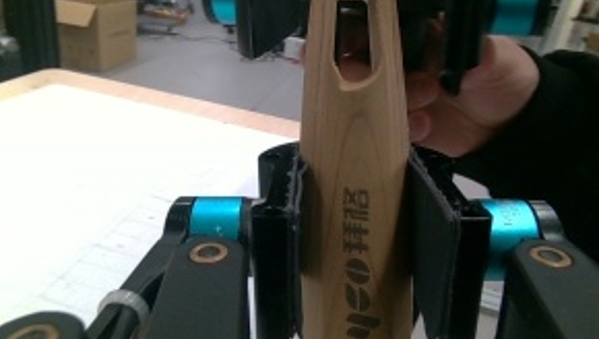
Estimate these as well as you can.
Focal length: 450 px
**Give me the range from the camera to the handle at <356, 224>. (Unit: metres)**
It's 0.084 metres away.

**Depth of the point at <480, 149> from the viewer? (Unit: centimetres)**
Close to 25.1 centimetres.

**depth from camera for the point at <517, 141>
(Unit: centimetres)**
Somewhere near 24.0 centimetres.

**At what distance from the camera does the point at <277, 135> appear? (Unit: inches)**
About 22.4 inches.

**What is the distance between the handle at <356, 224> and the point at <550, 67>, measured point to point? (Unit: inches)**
8.1 inches

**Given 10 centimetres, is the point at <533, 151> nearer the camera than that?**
Nope.

